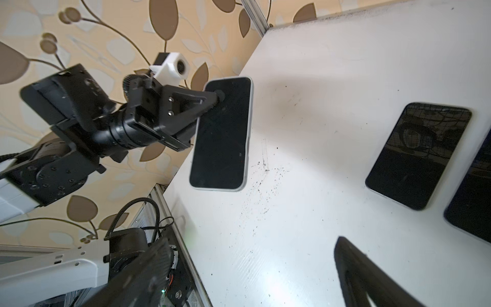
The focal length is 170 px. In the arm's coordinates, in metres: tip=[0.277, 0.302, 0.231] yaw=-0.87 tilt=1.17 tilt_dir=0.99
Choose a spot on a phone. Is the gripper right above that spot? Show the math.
Phone: at (219, 166)
Where the gripper would land: (336, 265)
Error right in the image ~ -0.073 m
Error up in the image ~ 0.090 m
Image right, in the arm's axes = (cos(yaw), sin(yaw)) = (cos(-0.87), sin(-0.87)) = (0.645, -0.764)
Image up, in the arm's axes = (-sin(yaw), cos(yaw)) = (0.764, 0.645)
Move = error right * image right + error up * image up = -0.073 * (0.645, -0.764) + 0.090 * (0.764, 0.645) = (0.022, 0.114) m
New position = tip + move = (0.277, 0.302) + (0.022, 0.114) = (0.299, 0.416) m
Length of the move = sqrt(0.022**2 + 0.114**2) = 0.116 m
Lined up (within 0.02 m)? 0.116 >= 0.02, so no
